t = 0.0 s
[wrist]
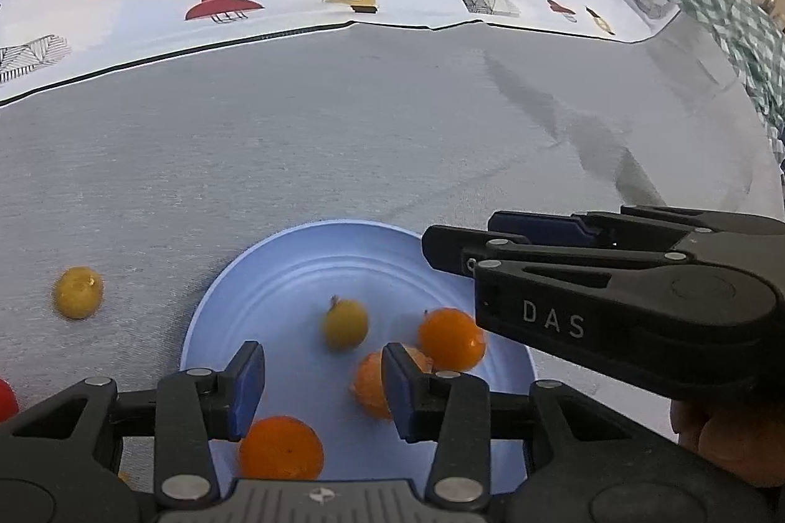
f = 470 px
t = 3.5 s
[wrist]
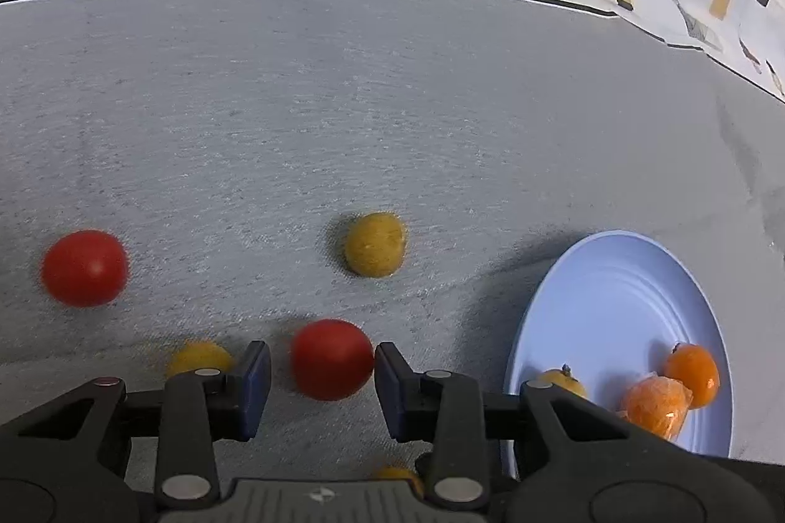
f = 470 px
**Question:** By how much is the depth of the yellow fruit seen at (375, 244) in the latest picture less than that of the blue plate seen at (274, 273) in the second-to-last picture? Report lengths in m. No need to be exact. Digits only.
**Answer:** 0.07

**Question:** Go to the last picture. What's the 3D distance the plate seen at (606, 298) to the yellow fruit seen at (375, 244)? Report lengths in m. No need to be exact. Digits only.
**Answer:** 0.14

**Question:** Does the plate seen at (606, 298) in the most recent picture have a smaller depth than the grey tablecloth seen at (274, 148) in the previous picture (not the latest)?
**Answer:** yes

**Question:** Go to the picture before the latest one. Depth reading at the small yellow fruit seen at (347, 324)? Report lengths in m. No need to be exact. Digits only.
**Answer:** 0.26

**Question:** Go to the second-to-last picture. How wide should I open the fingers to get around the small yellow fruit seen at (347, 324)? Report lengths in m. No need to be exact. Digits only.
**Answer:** 0.03

